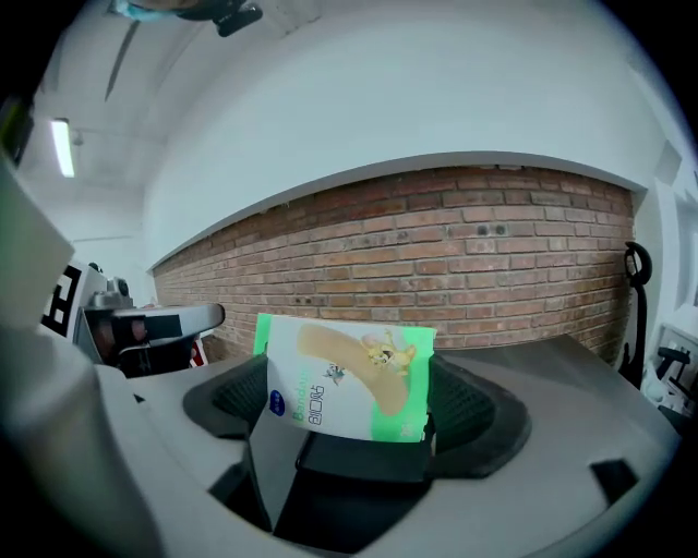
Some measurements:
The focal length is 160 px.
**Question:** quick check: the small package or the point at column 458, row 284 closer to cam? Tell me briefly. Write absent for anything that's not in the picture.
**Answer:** That would be the small package.

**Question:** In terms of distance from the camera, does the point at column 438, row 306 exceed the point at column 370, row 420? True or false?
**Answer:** True.

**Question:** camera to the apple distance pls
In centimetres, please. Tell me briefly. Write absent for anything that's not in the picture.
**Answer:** absent

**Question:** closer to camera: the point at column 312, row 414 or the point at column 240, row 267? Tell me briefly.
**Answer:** The point at column 312, row 414 is closer.

